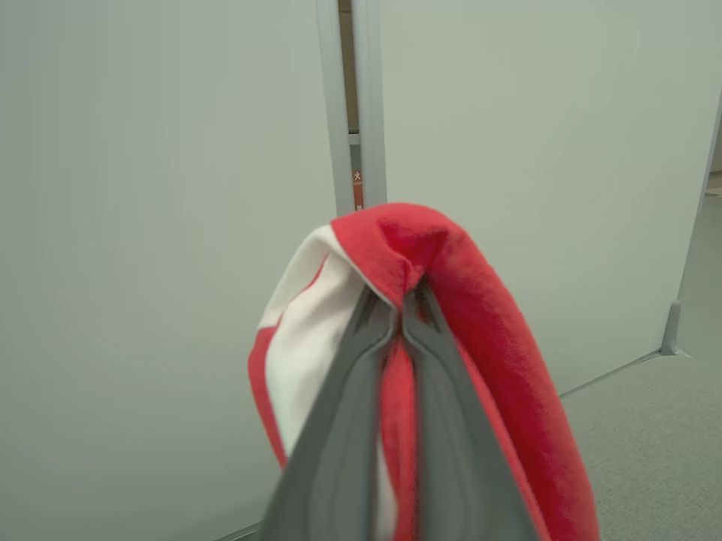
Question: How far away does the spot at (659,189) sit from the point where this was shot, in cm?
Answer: 83 cm

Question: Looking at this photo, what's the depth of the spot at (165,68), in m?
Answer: 0.44 m

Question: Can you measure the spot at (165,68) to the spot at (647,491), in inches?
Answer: 29 in

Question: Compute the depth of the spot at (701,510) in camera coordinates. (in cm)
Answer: 36 cm

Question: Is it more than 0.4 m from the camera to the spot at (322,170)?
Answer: yep

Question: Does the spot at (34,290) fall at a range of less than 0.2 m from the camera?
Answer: nope

